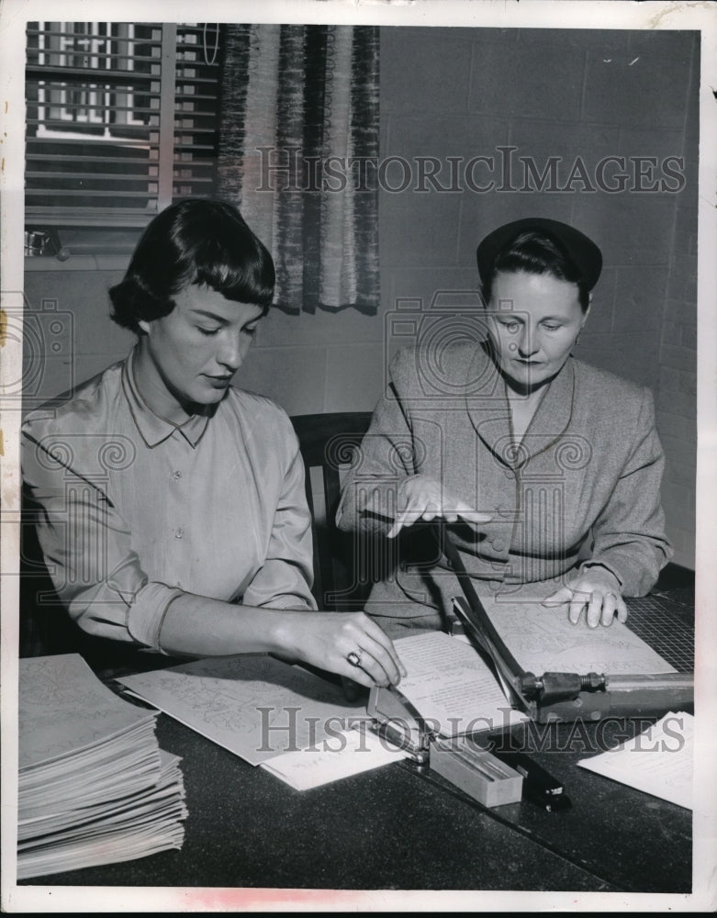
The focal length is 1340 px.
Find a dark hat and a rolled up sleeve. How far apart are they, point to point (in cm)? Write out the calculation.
Dark hat: pixel (555, 234), depth ~ 188.8 cm
Rolled up sleeve: pixel (90, 552), depth ~ 185.7 cm
Gap in the image plane ~ 78.7 cm
Depth gap = 188.8 - 185.7 = 3.1 cm
Straight-line distance = sqrt(gap in the image plane**2 + depth gap**2) = sqrt(78.7**2 + 3.1**2) = 78.8 cm
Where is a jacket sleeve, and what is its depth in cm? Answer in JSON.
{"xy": [635, 514], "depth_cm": 195.3}
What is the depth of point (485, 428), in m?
1.93
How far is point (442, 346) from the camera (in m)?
1.90
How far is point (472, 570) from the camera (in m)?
1.93
